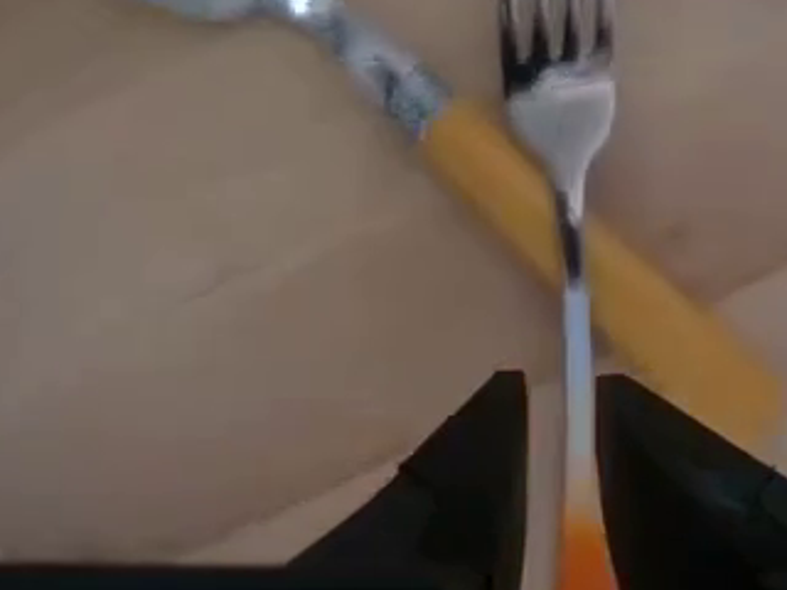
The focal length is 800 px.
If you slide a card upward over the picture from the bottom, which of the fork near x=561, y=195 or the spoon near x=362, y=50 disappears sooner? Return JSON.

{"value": "the fork"}

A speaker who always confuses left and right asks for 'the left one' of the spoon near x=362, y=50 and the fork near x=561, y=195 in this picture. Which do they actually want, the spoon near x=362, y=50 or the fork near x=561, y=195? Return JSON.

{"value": "the fork"}

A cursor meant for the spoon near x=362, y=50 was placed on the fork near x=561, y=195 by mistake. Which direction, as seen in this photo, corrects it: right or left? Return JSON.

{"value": "left"}

